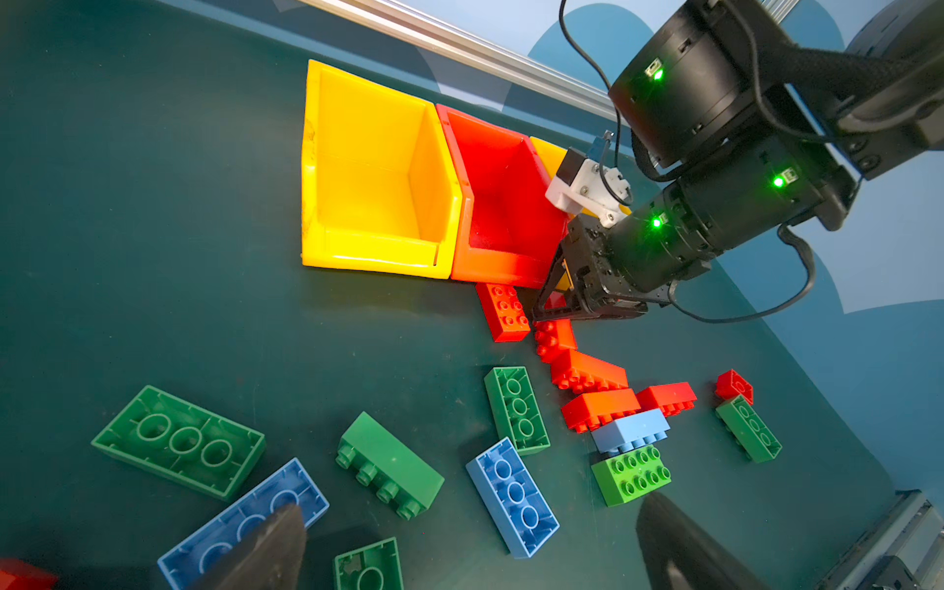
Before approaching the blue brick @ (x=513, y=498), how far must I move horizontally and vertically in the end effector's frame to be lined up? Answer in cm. Right 3.5 centimetres, down 11.4 centimetres.
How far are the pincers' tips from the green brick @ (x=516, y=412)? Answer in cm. About 16.4 centimetres.
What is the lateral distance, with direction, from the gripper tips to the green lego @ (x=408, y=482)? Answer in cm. Left 3.0 centimetres.
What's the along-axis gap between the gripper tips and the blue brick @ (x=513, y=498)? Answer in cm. About 9.0 centimetres.
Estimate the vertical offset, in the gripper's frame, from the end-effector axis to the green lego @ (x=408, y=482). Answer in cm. Down 7.3 centimetres.
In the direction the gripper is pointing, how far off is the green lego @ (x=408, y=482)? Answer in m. About 0.070 metres.
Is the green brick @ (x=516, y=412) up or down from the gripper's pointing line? Down.
